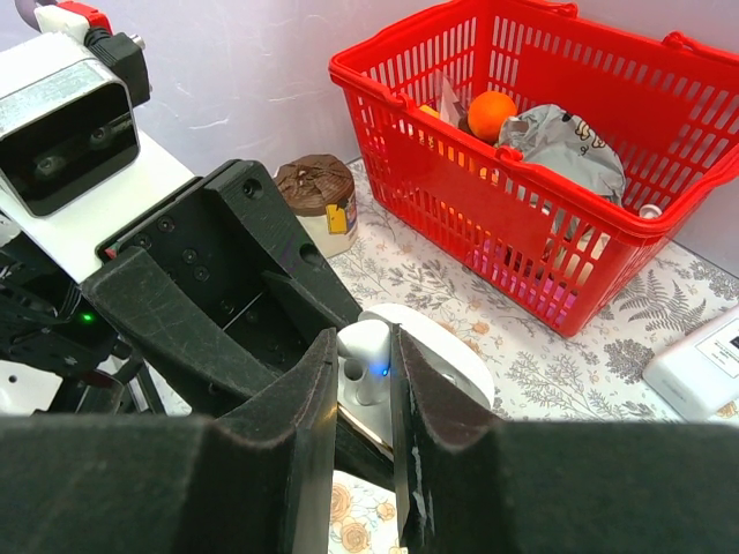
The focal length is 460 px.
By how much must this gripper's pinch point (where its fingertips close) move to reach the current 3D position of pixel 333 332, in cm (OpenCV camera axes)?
(-1.0, -0.3, -0.7)

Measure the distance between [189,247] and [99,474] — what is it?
0.485ft

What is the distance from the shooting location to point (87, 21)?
5.80 inches

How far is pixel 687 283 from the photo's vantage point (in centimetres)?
60.8

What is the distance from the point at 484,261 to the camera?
60.4cm

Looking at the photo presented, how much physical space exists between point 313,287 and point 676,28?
627mm

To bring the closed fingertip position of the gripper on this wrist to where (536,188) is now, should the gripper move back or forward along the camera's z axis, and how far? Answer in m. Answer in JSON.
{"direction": "forward", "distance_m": 0.272}

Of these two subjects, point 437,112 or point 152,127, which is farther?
point 437,112

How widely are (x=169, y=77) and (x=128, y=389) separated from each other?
419mm

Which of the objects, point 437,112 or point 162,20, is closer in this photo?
point 162,20

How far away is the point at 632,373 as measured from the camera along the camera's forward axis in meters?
0.535

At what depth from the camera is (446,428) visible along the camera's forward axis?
0.233ft

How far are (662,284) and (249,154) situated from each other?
2.148 feet

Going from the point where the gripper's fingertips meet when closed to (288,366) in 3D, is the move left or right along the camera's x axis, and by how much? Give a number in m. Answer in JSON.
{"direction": "left", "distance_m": 0.035}

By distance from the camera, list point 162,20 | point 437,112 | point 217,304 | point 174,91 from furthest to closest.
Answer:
point 437,112
point 174,91
point 162,20
point 217,304

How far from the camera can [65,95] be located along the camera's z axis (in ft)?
0.399

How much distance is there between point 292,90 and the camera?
733 mm

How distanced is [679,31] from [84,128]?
0.656 metres

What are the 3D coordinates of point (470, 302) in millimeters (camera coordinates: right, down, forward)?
(137, 29, 619)

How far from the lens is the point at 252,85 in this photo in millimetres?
691

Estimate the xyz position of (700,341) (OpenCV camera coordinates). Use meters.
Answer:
(0.372, 0.067, 0.505)

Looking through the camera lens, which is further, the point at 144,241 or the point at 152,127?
the point at 152,127

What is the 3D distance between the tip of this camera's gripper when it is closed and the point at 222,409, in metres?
0.059

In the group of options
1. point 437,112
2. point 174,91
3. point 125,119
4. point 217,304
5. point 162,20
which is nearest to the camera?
point 125,119

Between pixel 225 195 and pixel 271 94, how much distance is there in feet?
2.050

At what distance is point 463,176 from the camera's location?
514 millimetres

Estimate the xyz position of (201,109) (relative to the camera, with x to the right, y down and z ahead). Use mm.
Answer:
(-250, -257, 669)
